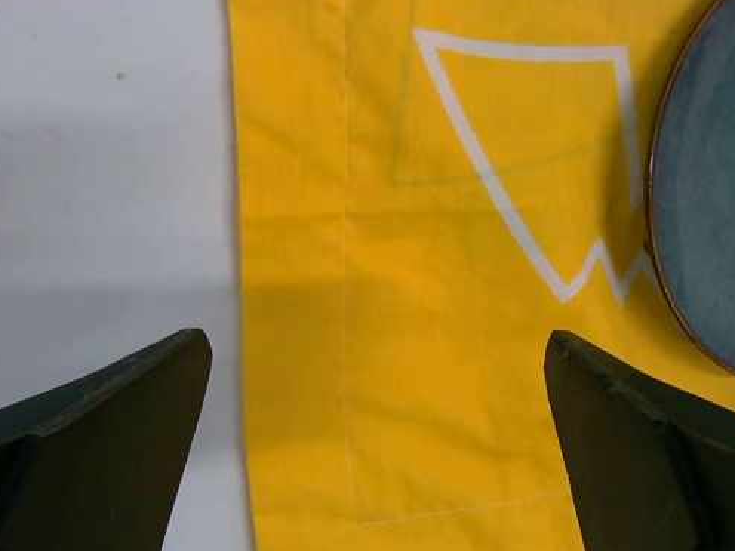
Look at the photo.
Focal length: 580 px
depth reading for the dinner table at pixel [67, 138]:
0.208 meters
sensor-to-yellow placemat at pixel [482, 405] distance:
0.261 meters
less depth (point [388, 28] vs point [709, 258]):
point [388, 28]
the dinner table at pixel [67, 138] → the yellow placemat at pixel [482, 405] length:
0.198 meters
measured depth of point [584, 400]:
0.116 meters
